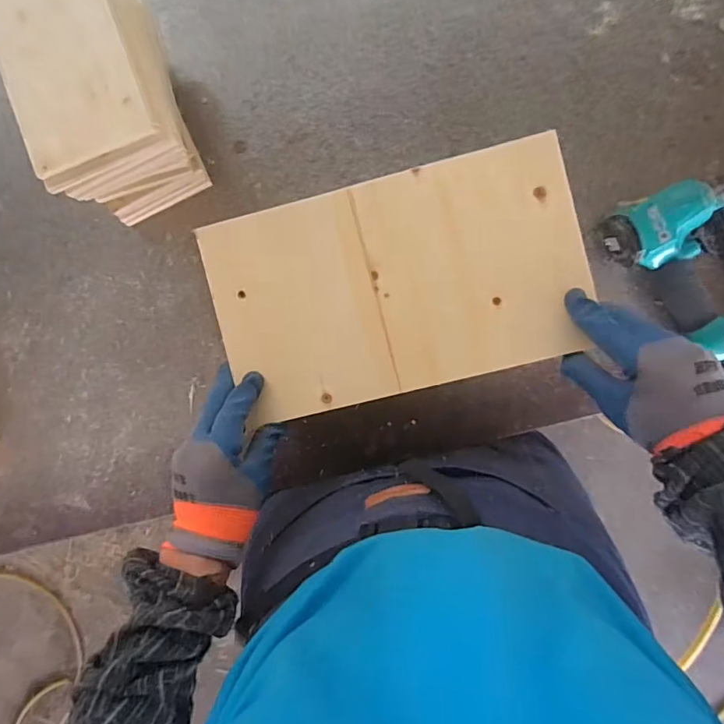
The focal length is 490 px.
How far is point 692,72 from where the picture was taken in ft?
1.87

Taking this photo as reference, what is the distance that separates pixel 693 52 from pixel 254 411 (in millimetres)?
626

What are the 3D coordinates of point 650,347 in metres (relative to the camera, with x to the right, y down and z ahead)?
(0.225, -0.012, 0.408)

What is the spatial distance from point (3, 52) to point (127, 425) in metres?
0.41

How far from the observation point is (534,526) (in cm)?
44.2

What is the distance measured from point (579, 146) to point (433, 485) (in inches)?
16.87

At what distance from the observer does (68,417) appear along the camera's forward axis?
1.969 feet

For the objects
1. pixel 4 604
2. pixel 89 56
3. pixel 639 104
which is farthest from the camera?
pixel 4 604

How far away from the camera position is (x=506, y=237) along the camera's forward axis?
0.46m

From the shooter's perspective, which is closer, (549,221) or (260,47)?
(549,221)

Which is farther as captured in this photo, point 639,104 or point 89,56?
point 639,104

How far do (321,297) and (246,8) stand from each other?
0.40 metres

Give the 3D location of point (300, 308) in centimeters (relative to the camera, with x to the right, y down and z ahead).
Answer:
(-6.3, -5.3, 47.3)

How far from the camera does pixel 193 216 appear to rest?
585mm

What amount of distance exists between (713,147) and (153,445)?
2.459ft

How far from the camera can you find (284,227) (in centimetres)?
46.6

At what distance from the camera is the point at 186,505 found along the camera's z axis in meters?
0.43

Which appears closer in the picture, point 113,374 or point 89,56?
point 89,56

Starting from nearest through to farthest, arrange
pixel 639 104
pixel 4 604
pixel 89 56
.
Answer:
pixel 89 56 → pixel 639 104 → pixel 4 604

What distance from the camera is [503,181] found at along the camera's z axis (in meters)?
0.46

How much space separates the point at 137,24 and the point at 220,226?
0.21 m

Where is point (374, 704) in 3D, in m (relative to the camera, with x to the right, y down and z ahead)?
(0.004, 0.170, 0.252)

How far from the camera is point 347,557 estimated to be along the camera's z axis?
36.1cm
